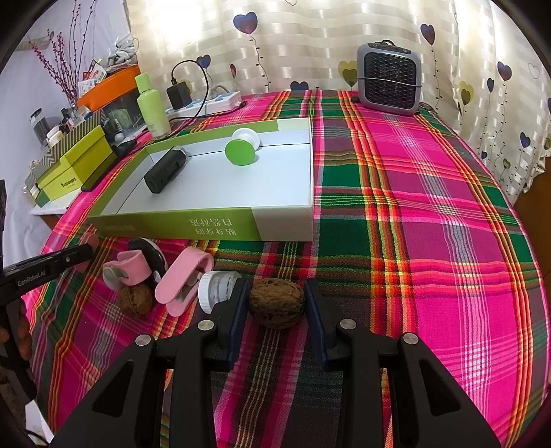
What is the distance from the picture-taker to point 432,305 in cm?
10.2

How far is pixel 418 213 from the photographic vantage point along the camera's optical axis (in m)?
0.15

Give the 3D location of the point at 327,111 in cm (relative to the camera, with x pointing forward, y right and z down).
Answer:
(31.6, 9.2, -20.7)

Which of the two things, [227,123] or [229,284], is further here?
[227,123]

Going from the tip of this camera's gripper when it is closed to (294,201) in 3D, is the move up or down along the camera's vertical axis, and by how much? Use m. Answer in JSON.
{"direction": "up", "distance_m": 0.062}

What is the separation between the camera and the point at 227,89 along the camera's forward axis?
49.6cm

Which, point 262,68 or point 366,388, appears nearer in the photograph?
point 366,388

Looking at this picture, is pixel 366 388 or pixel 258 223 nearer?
pixel 366 388

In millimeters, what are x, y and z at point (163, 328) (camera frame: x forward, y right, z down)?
(122, -77, 68)

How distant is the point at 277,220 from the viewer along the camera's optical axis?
0.14 meters

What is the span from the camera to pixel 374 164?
7.79 inches

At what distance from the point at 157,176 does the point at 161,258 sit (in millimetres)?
130

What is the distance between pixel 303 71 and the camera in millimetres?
415

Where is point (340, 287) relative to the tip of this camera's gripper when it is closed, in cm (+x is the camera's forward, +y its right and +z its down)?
(-0.5, 4.0, -0.1)

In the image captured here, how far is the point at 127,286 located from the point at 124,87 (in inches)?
24.31

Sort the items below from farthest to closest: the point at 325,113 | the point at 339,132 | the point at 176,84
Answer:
the point at 176,84, the point at 325,113, the point at 339,132

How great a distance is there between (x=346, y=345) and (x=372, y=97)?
38.2cm

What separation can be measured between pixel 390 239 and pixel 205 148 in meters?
0.24

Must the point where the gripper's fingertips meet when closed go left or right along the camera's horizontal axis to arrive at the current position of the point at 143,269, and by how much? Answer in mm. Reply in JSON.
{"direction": "left", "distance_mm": 90}

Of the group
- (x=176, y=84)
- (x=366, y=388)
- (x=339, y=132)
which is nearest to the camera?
(x=366, y=388)

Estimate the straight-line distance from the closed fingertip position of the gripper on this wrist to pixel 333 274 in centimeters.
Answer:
3.8

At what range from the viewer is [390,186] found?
17.4 centimetres

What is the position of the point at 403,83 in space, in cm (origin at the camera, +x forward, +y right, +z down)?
(23.9, 21.8, -24.8)

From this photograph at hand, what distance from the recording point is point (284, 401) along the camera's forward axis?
0.09m

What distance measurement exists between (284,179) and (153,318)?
16.6 centimetres

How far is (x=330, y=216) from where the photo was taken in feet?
0.53

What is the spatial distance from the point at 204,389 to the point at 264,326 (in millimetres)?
72
